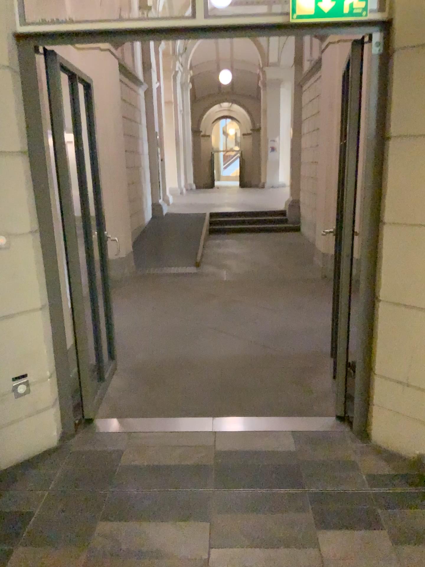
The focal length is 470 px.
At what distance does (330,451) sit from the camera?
8.37 ft

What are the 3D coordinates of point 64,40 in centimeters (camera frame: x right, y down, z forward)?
(-75, -121, 240)

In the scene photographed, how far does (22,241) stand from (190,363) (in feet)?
5.88

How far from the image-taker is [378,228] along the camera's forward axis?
2406 mm

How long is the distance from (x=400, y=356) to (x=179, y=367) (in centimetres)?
180

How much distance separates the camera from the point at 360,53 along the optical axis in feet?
7.63

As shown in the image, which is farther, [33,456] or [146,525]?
[33,456]

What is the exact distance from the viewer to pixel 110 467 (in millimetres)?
2477

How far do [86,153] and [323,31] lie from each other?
1.56 meters

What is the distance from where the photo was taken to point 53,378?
2621 millimetres

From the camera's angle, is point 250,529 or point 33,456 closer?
point 250,529

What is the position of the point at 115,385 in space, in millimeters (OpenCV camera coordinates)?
(-699, 783, 3412)

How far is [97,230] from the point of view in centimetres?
320

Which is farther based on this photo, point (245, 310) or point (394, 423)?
point (245, 310)

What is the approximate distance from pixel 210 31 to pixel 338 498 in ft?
7.61

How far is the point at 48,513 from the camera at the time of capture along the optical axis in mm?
2148

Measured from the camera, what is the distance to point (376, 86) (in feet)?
7.47

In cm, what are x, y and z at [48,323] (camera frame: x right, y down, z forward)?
(-89, 25, 258)

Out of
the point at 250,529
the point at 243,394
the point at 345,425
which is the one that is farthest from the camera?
the point at 243,394

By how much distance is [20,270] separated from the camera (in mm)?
2418

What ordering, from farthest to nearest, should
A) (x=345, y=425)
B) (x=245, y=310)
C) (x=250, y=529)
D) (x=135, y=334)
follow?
(x=245, y=310) → (x=135, y=334) → (x=345, y=425) → (x=250, y=529)

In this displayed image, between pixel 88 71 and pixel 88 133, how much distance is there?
2.29m

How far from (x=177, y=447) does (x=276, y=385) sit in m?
0.97
